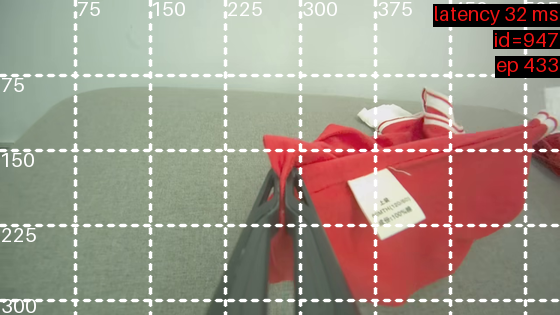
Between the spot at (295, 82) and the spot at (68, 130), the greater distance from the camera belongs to the spot at (295, 82).
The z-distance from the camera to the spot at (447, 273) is eighteen centimetres.
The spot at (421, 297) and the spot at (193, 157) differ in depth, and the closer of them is the spot at (421, 297).
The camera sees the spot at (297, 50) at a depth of forty-nine centimetres.
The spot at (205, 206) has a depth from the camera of twenty centimetres.
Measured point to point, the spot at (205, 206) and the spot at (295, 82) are forty-two centimetres apart.
